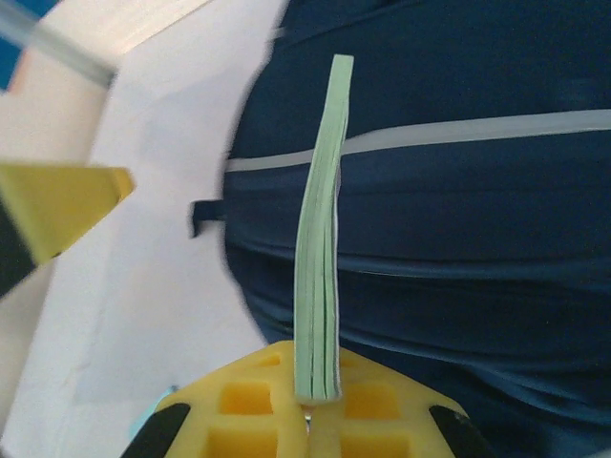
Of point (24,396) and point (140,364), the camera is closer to point (140,364).
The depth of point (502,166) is 148 millimetres.
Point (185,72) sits 563 millimetres from the camera.
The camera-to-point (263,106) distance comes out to 258 millimetres.
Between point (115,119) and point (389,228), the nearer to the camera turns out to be point (389,228).
